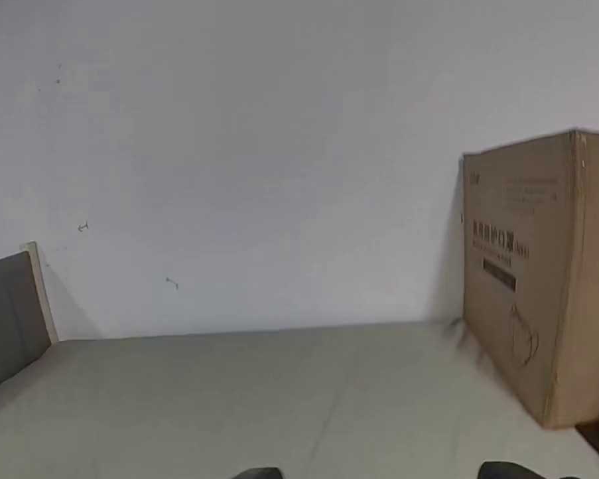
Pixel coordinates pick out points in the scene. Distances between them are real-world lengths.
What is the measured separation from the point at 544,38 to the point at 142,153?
4.276ft

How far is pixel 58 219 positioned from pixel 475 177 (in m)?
1.379

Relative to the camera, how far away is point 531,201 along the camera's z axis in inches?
22.89

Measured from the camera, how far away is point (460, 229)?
1054 mm

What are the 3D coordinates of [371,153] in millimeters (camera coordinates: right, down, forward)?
(197, -250, 1063)

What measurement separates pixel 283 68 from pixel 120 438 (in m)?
1.019

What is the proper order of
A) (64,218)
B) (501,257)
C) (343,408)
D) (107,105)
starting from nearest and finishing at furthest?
(343,408)
(501,257)
(107,105)
(64,218)

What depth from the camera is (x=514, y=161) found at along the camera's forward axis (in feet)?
2.127

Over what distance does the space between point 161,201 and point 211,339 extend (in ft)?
1.497

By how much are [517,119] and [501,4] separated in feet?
1.256

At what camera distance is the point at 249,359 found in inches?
36.91

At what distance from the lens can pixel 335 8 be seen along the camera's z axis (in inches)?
39.99

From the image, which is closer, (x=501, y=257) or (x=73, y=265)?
(x=501, y=257)

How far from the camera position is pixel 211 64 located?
42.99 inches

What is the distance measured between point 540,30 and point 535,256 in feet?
2.782

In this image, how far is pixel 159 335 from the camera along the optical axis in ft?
4.082

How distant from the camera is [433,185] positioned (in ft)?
3.441

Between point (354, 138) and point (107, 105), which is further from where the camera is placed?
point (107, 105)

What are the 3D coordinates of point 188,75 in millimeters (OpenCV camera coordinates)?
(-360, -512, 1107)

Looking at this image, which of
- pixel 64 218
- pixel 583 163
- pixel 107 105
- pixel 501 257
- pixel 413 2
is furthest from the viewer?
pixel 64 218

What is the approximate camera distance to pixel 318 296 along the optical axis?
114.0cm

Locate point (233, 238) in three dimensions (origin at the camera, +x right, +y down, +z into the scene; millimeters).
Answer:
(-200, -6, 1152)
